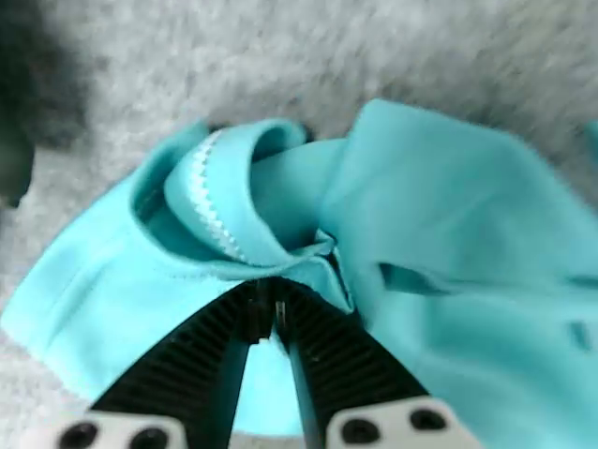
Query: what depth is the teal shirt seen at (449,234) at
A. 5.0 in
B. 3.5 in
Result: A.
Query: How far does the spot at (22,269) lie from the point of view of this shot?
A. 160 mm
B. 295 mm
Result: A.
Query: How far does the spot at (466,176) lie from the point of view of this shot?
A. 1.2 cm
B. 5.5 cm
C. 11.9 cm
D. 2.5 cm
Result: C.
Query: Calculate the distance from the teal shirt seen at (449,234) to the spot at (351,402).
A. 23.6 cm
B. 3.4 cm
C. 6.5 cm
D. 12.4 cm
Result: C.
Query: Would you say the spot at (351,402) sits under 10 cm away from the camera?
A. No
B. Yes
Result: B.
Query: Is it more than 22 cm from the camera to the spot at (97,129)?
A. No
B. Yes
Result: A.
